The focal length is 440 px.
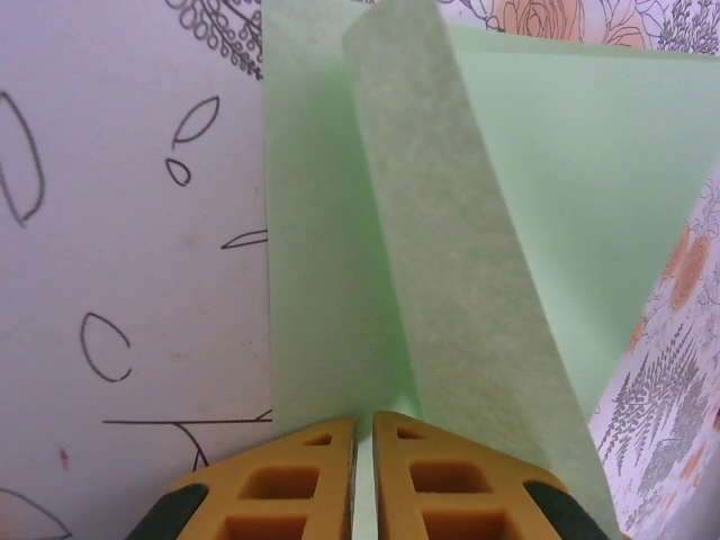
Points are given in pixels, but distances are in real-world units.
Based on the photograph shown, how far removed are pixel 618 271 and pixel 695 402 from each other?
0.912 feet

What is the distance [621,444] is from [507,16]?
0.246 meters

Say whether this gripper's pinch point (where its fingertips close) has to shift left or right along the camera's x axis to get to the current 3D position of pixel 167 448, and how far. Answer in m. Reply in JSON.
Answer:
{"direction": "left", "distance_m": 0.031}

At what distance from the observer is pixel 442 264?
0.223 ft

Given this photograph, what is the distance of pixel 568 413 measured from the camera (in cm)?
6.3

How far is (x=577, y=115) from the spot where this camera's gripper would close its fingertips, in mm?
90

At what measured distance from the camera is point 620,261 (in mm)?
156

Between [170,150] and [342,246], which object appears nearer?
[170,150]

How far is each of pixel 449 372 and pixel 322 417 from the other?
2.8 centimetres

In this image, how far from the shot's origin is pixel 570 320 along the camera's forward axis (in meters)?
0.146

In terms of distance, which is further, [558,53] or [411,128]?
[558,53]

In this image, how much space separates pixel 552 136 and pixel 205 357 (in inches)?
3.50

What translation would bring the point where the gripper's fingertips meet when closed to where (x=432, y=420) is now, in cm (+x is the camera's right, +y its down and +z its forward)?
(1.3, -0.7, -1.0)

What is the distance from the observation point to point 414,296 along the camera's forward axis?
0.247ft

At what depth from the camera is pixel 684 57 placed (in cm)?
13.7

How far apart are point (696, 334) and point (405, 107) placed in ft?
0.987

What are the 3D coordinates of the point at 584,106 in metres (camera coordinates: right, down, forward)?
(0.056, -0.040, 0.107)

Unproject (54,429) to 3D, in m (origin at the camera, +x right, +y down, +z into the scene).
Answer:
(-0.039, 0.021, 0.057)

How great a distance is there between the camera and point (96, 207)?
0.052 metres

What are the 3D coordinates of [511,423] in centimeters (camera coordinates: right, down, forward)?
(2.4, 2.4, 6.9)

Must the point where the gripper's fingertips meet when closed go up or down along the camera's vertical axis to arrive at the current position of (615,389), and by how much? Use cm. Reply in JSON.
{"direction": "down", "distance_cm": 2.0}

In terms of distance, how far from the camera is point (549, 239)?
11.7 centimetres

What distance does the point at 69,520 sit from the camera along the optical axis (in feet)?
0.203

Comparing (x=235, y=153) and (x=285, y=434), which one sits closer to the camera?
(x=235, y=153)

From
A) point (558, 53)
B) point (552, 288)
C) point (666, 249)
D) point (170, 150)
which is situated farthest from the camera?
point (666, 249)

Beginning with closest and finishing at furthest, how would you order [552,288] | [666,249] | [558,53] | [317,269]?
[317,269], [558,53], [552,288], [666,249]

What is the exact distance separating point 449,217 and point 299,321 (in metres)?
0.031
